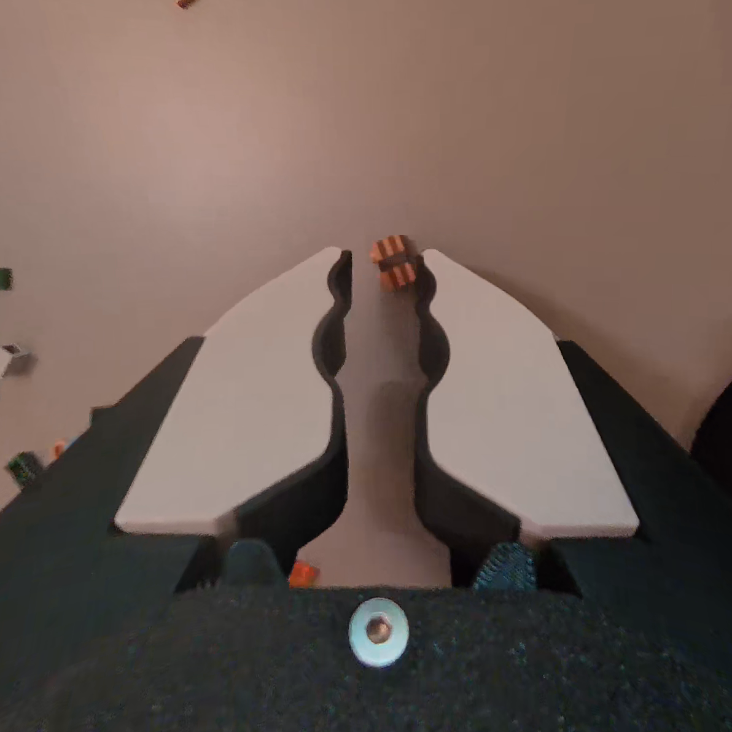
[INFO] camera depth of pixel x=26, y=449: 0.201 metres
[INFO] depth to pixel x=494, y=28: 0.139 metres
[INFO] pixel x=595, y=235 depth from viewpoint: 0.148 metres
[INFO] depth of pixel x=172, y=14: 0.155 metres
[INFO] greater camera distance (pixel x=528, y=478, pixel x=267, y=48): pixel x=267, y=48
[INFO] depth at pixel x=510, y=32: 0.139 metres
